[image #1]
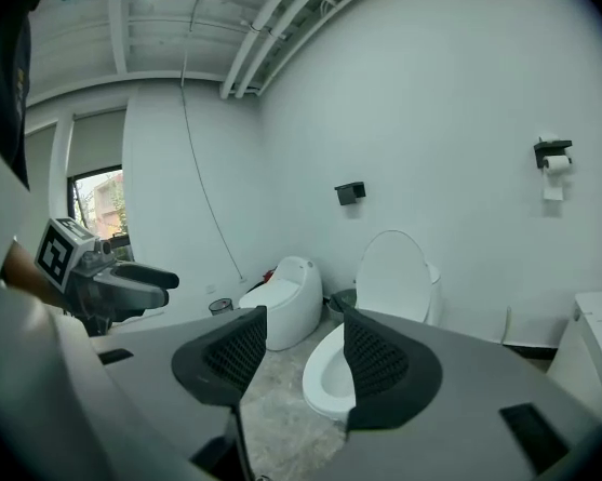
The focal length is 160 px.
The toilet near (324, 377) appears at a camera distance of 52.0 cm.
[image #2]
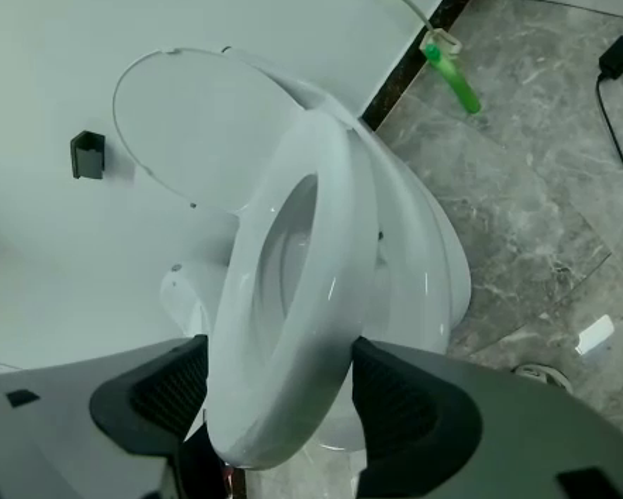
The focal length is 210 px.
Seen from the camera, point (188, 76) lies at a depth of 29.8 cm.
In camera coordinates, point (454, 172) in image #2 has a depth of 51.5 cm.
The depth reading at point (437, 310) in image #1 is 61.7 cm.
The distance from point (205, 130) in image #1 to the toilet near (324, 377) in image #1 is 227.8 cm.
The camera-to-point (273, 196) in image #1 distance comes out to 190.7 cm.
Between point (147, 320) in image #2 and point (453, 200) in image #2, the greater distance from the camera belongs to point (147, 320) in image #2.
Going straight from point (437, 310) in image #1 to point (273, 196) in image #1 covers 183.6 cm.
